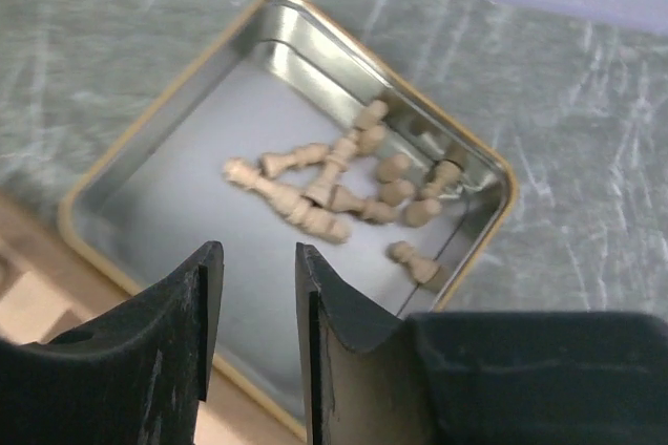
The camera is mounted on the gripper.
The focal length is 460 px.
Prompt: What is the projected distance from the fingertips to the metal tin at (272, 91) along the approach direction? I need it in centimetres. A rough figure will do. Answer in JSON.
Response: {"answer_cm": 17}

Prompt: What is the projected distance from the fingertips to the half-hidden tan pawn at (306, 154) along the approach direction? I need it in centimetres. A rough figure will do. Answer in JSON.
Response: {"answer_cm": 12}

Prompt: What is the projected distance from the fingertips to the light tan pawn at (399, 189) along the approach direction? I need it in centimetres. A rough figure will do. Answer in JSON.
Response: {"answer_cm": 11}

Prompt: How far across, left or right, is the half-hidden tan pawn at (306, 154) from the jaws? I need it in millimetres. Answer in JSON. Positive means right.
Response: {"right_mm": 24}

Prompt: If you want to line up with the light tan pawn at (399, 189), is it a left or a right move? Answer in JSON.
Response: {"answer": "right"}

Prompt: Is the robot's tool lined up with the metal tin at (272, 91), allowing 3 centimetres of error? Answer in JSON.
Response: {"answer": false}

